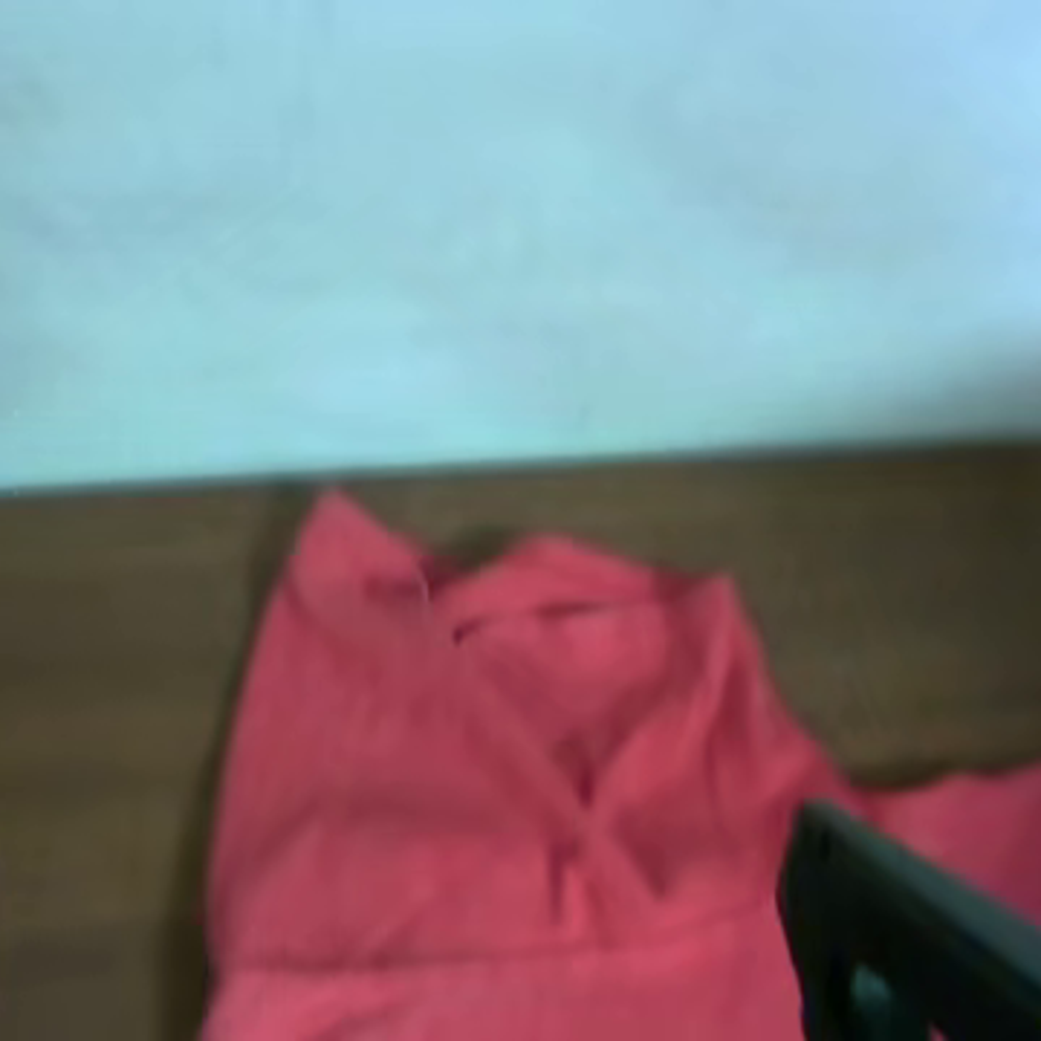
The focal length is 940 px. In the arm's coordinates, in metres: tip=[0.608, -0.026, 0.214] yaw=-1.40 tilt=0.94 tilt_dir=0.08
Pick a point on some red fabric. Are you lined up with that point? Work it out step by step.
Red fabric: at (524, 764)
Spot straight below the gripper: (297, 962)
Error right in the picture ≈ 0.075 m
Error up in the picture ≈ 0.064 m
Picture right, in the arm's axes = (cos(yaw), sin(yaw)) = (cos(-1.40), sin(-1.40)) = (0.170, -0.985)
Picture up, in the arm's axes = (-sin(yaw), cos(yaw)) = (0.985, 0.170)
Move = error right × picture right + error up × picture up = 0.075 × (0.170, -0.985) + 0.064 × (0.985, 0.170) = (0.076, -0.063) m
Goal = tip + move = (0.608, -0.026) + (0.076, -0.063) = (0.684, -0.089) m
Length of the move = √(0.076² + (-0.063)²) = 0.099 m
Lined up (within 0.02 m)? 0.099 ≥ 0.02, so no
